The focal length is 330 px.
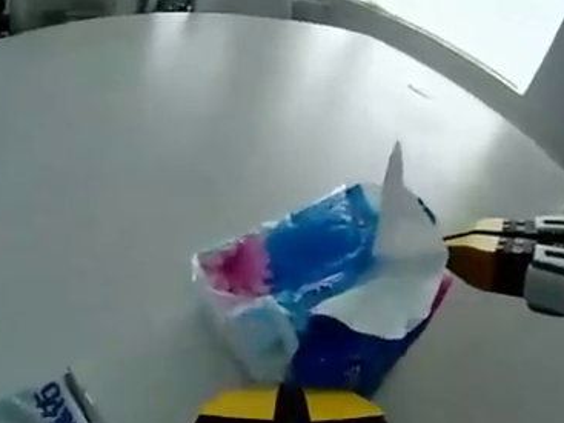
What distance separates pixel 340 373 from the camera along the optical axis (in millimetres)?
109

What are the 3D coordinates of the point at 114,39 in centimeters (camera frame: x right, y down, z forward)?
(-31.0, -31.5, 47.7)

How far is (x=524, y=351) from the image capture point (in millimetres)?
200

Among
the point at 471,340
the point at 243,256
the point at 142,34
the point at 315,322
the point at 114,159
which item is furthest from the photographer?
the point at 142,34

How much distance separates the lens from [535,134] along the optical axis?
129.5 cm

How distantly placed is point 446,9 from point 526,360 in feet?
6.53

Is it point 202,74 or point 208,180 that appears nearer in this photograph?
point 208,180

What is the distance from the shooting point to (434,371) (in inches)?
7.00

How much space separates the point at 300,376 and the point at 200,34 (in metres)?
0.61

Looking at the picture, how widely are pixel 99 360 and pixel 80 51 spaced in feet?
1.66

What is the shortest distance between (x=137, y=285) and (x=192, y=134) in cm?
16.7

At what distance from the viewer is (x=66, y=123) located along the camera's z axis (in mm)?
280

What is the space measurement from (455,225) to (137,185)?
31.1 cm

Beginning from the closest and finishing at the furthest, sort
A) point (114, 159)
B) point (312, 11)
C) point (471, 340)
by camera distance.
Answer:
1. point (471, 340)
2. point (114, 159)
3. point (312, 11)

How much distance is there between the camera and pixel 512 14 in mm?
1175

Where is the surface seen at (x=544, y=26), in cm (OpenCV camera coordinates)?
(130.4, -98.5, 104.8)

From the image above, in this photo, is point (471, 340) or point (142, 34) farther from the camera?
point (142, 34)

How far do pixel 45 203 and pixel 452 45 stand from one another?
2028 millimetres

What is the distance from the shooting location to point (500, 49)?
1.32 meters

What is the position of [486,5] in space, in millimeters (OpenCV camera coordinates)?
(1089, -1172, 1267)

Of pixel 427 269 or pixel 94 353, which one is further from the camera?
pixel 94 353

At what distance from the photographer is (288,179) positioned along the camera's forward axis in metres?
0.28

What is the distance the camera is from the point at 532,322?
8.85 inches
